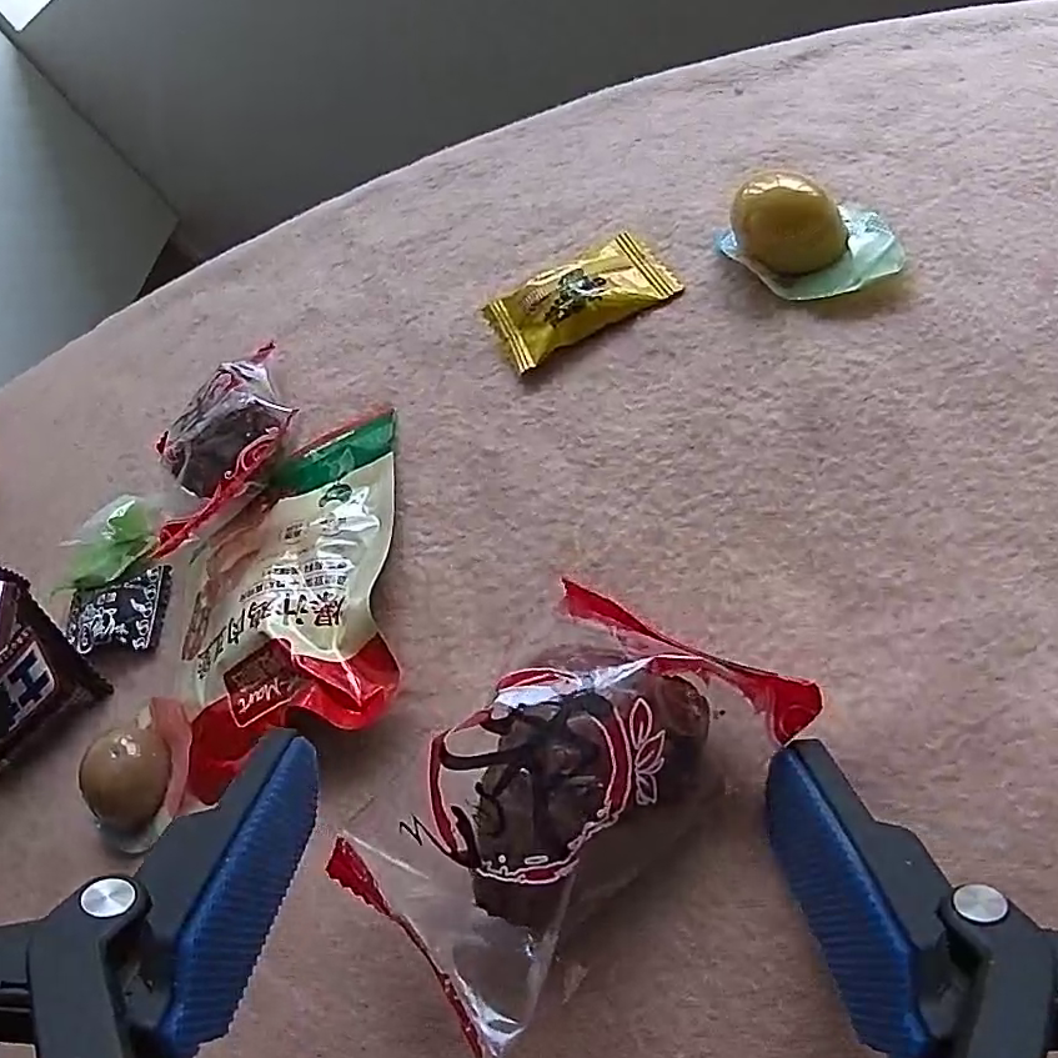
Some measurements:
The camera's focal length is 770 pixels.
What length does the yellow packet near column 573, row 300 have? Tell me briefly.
Approximately 1.9 inches.
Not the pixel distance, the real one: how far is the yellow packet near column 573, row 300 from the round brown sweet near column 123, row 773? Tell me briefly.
~6.5 inches
